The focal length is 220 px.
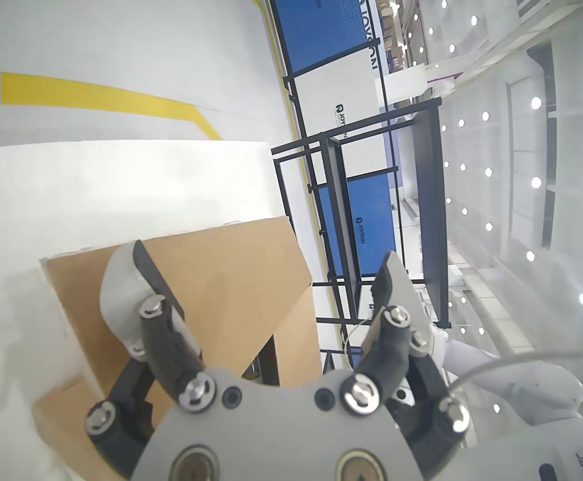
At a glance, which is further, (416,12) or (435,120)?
(416,12)

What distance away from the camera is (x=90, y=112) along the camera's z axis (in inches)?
28.90

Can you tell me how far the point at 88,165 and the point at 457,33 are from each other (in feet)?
20.02

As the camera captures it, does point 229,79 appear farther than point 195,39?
Yes

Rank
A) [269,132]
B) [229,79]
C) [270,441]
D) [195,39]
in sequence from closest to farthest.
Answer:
[270,441]
[195,39]
[229,79]
[269,132]

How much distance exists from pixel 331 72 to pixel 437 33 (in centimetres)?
319.9

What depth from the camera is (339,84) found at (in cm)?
262.5

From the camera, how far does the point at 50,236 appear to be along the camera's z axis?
7.26 inches

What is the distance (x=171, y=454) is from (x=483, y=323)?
5996 mm

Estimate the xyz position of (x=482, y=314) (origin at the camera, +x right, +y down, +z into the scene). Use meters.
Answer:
(4.162, 1.423, 4.215)

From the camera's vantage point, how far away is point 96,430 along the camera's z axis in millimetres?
58

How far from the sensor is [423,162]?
0.78 m

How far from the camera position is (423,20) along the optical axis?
371.4 centimetres

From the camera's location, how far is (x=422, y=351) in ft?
0.25

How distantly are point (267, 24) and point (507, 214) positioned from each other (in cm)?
524.8

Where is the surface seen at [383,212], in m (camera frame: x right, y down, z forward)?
(1.408, -0.427, 2.896)

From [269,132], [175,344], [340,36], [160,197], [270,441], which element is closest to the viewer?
[270,441]

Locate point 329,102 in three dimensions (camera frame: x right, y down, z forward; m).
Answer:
(0.645, -1.794, 2.706)

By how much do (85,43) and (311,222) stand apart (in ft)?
9.04

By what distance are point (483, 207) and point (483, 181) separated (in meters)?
0.54

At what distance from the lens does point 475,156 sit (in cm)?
437.4

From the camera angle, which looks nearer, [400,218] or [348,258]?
[348,258]

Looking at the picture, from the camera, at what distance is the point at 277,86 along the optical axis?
2.48 meters
